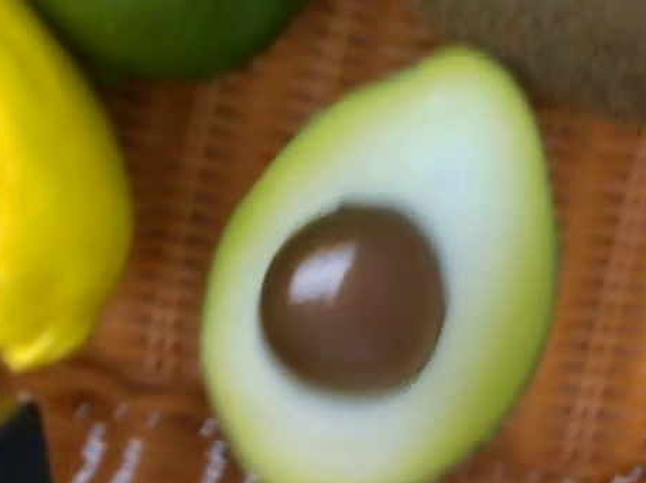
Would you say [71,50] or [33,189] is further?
[71,50]

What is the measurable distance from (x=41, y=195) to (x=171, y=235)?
58mm

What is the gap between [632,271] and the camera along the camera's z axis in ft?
0.74

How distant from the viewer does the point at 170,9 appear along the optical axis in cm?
17.4

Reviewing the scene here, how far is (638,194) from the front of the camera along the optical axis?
22.6 cm

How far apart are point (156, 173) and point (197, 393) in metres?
0.06

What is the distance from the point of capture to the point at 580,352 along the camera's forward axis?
0.23m

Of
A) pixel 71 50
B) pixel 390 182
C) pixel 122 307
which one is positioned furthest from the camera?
pixel 122 307

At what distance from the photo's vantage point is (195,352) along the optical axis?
22.7cm

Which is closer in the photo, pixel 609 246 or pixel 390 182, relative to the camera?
pixel 390 182

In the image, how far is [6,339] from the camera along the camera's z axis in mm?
177

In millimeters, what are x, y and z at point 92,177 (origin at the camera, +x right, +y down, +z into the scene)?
(-47, -13, 178)

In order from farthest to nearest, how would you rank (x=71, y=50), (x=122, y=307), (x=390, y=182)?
(x=122, y=307)
(x=71, y=50)
(x=390, y=182)

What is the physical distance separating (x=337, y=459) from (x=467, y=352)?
0.03 m

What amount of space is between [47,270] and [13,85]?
36 millimetres

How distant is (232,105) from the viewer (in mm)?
222

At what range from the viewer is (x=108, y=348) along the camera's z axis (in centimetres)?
22.6

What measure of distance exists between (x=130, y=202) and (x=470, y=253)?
7.7cm

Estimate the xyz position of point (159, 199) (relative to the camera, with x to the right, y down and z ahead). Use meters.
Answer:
(-0.042, -0.011, 0.224)

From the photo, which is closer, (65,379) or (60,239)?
(60,239)

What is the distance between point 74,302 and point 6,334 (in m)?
0.01

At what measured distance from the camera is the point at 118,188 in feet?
0.61

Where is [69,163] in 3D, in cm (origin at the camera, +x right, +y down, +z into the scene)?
(-5.0, -1.6, 17.3)
